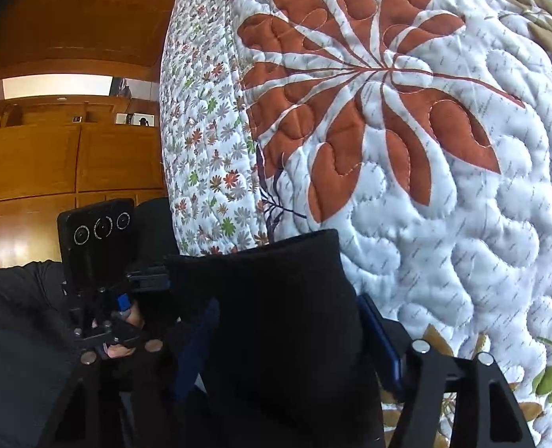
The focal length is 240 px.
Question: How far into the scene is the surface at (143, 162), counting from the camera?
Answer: 47.7 inches

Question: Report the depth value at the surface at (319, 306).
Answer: 4.2 inches

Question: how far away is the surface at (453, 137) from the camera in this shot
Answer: 3.4 inches

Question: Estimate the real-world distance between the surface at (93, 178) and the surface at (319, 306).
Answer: 52.9 inches

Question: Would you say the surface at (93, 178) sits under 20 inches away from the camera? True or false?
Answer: False

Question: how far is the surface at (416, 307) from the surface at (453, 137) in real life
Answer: 3.5 inches

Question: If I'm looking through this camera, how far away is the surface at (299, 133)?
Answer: 6.0 inches

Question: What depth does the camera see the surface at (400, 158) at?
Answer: 4.2 inches

